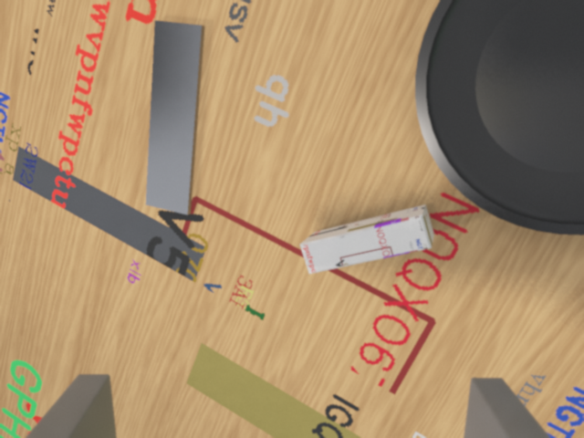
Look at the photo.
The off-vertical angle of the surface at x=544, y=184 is 70°.
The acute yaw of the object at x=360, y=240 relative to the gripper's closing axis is 19°.
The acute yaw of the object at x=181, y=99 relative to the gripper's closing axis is 82°.
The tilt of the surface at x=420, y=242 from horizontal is 0°.
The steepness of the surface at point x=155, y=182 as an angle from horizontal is 0°.
